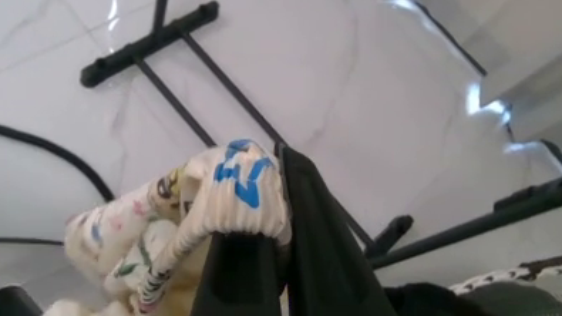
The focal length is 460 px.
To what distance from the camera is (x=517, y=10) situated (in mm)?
1284

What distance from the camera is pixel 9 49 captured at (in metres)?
0.96

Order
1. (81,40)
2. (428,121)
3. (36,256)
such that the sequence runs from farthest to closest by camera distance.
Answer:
(428,121), (81,40), (36,256)

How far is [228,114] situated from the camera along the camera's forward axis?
3.611 ft

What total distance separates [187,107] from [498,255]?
87.3 cm

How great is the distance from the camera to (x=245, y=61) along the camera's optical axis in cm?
118.1

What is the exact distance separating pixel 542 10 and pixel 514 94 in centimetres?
22.1

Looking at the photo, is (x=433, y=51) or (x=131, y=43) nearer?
(x=131, y=43)

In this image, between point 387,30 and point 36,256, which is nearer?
point 36,256

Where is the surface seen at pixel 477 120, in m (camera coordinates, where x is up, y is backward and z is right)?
(0.107, -1.382, 0.556)

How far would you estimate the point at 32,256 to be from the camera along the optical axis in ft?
1.99

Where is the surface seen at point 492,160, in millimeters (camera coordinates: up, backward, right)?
(-7, -1343, 584)

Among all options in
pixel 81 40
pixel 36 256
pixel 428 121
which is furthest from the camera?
pixel 428 121

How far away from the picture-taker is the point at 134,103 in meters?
1.03

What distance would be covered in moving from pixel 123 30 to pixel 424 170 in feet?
2.77

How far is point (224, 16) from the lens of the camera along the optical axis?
1211 millimetres

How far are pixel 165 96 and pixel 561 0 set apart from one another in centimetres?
98.8

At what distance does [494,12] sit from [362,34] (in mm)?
354

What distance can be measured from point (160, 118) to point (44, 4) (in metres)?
0.39

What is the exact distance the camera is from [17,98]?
0.92 metres

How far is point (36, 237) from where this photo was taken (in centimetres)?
83.7

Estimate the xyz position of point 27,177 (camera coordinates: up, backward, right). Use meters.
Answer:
(-0.038, -0.873, -0.510)
